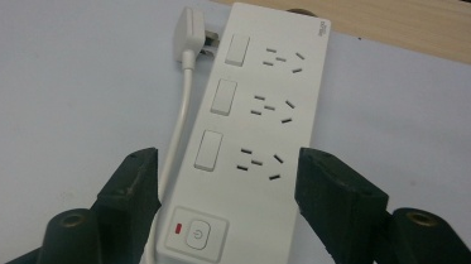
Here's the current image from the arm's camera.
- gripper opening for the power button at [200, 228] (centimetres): 1.3
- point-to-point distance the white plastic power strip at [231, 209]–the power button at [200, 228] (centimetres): 2.5
